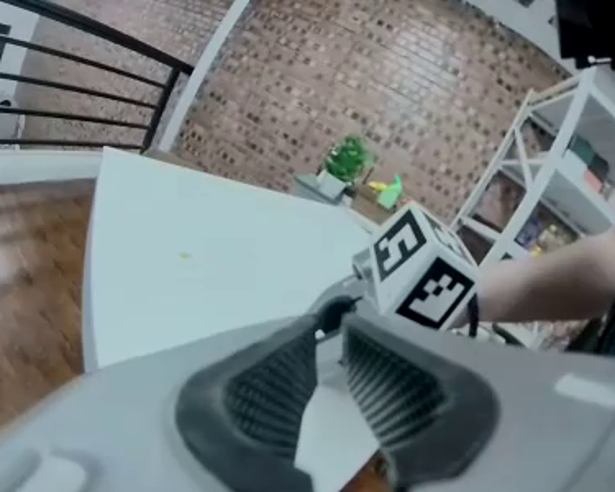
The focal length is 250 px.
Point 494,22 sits 96.8 cm from the camera.
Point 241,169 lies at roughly 174.5 cm from the camera.
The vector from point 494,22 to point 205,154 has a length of 238.0 cm.
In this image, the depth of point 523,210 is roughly 81.0 cm.
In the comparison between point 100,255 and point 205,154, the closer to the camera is point 100,255.
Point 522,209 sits 81.4 cm from the camera.
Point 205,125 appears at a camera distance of 172.0 cm.
